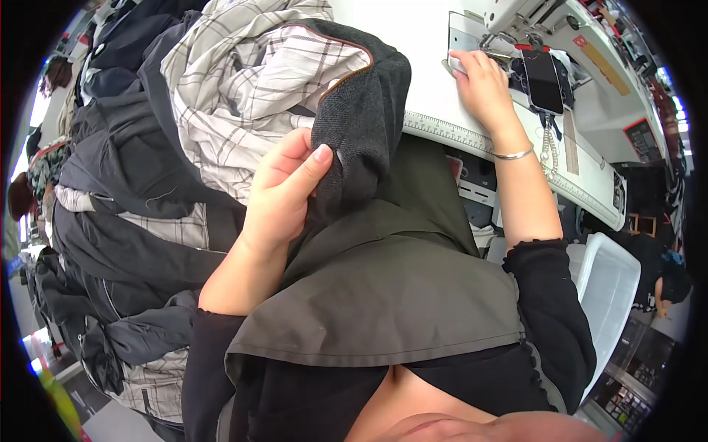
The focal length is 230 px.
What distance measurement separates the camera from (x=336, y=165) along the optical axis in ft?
0.595

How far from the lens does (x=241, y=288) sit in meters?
0.227

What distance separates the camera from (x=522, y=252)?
257 millimetres

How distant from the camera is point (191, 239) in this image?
323 mm

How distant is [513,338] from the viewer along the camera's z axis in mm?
143

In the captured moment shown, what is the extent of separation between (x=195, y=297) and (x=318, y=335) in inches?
9.67

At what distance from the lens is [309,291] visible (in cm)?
20.1

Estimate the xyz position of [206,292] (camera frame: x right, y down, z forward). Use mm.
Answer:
(-200, 90, 256)

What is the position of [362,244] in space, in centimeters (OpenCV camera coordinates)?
(1.5, 2.6, 33.8)

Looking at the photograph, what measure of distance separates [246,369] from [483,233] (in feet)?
3.600

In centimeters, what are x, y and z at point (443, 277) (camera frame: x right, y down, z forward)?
(8.6, 4.8, 20.0)

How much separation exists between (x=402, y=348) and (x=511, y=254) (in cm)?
22.0

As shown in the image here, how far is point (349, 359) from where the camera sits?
0.161 m

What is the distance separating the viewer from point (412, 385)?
0.171 meters

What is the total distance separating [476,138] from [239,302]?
1.310 ft

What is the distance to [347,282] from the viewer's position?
0.209m
